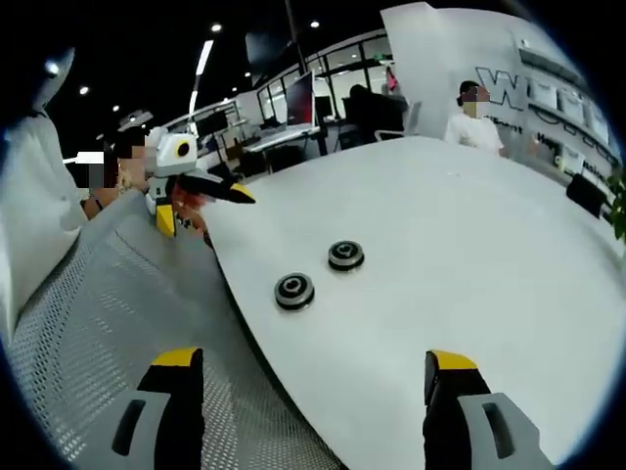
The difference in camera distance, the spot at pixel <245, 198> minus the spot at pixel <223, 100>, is -3537 mm.
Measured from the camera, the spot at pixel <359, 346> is 170 mm away.
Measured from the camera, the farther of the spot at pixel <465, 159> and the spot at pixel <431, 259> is the spot at pixel <465, 159>.
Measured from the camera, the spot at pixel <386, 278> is 228 mm away.
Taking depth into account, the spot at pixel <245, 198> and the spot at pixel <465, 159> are 796 mm apart.
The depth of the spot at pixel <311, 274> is 254 mm.
